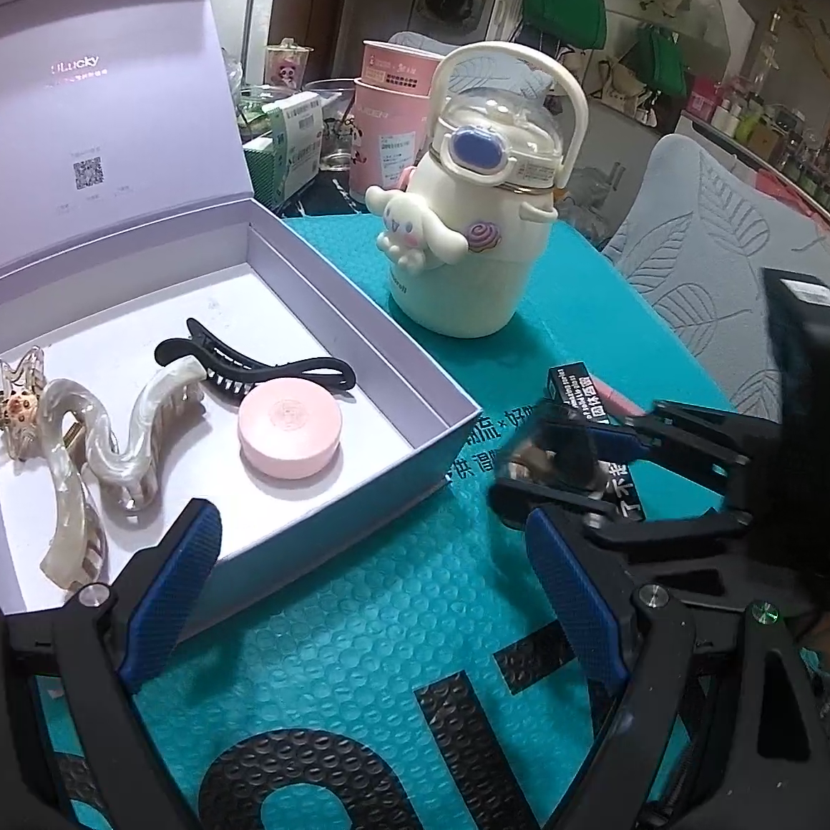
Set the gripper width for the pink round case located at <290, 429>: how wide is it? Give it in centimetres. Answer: 4.8 centimetres
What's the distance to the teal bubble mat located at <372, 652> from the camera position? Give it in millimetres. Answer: 157 millimetres
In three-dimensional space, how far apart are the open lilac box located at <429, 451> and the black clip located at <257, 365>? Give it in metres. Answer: 0.107 metres
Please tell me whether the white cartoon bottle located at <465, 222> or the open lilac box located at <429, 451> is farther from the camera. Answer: the white cartoon bottle
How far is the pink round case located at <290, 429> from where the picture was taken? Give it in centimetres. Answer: 19.8 centimetres
